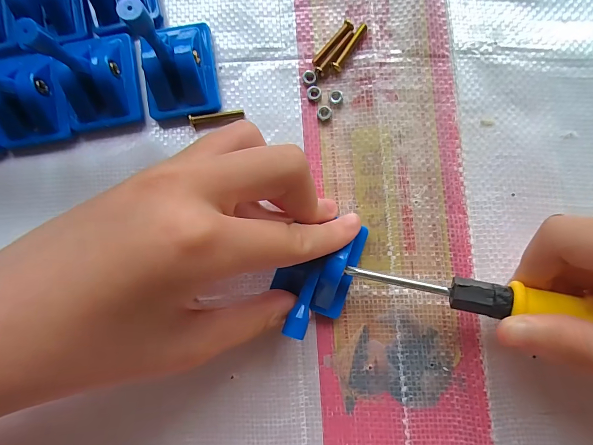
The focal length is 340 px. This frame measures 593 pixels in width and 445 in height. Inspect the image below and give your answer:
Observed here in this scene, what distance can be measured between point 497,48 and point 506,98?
0.025 metres

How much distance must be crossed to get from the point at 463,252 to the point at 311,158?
0.084 m

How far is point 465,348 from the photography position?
0.147 m

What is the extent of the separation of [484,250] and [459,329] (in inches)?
1.49

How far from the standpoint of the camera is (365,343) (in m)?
0.156

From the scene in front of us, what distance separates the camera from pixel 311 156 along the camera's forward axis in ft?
0.547

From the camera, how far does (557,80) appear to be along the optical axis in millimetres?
153

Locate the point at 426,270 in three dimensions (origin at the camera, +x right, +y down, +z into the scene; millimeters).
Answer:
(61, 23, 154)

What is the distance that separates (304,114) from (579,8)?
0.146m

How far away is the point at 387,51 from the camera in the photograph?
16.5 centimetres

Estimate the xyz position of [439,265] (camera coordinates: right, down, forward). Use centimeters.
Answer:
(6.7, 2.0, 15.3)

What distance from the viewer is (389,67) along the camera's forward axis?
0.164 m

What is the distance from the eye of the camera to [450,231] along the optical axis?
153mm

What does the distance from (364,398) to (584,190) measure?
0.141 meters

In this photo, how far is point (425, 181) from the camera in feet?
0.518

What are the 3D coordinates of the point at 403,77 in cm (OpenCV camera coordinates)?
(5.3, -7.1, 16.3)

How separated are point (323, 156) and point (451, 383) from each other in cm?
12.0

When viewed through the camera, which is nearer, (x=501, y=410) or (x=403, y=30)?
(x=501, y=410)

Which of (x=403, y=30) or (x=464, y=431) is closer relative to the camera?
(x=464, y=431)

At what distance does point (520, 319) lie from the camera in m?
0.113
